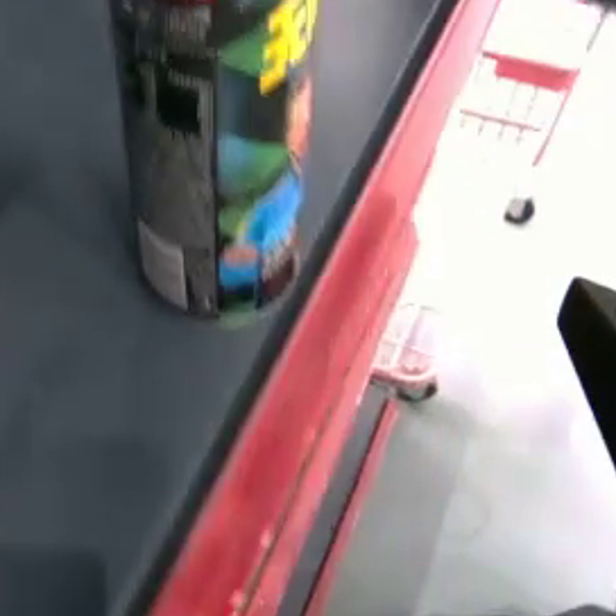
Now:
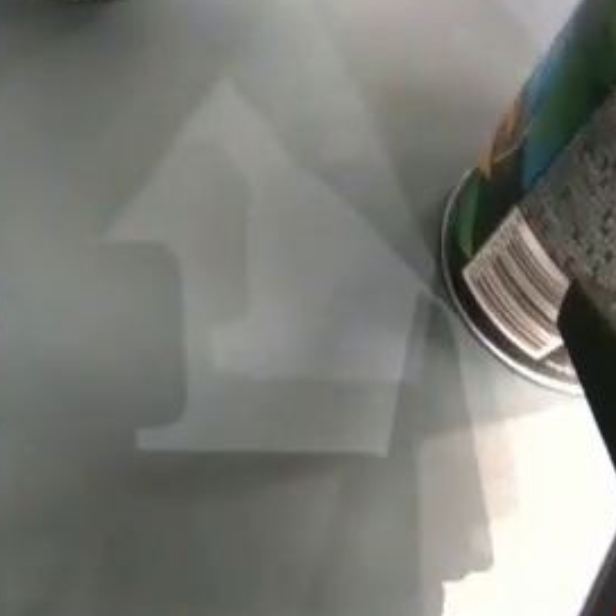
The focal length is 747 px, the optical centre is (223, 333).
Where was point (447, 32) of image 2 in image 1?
hidden
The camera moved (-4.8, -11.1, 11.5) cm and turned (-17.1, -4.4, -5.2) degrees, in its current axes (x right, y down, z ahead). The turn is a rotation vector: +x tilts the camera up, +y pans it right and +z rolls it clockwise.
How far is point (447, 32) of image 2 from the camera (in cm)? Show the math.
In image 1: hidden, so can't triangulate
Depth by eye: about 20.2 cm
